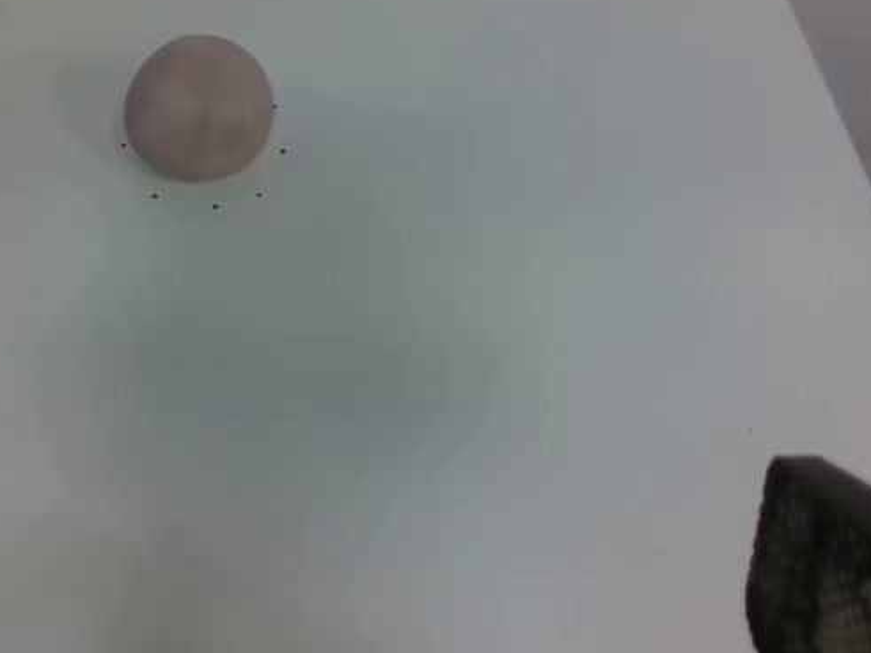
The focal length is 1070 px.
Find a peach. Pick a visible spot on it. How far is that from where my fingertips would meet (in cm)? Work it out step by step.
Where the fingertips would meet: at (349, 538), depth ~ 12.0 cm
Peach: at (201, 102), depth ~ 48.9 cm
Forward = object depth - fingertip depth = 48.9 - 12.0 = 36.9 cm
Right of the fingertips ~ -5.4 cm
Down from the fingertips ~ -10.5 cm
Distance = sqrt(forward**2 + right**2 + down**2) = sqrt(36.9**2 + (-5.4)**2 + (-10.5)**2) = 38.7 cm
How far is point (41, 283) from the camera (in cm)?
46.3
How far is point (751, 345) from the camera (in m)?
0.443
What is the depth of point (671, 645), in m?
0.365
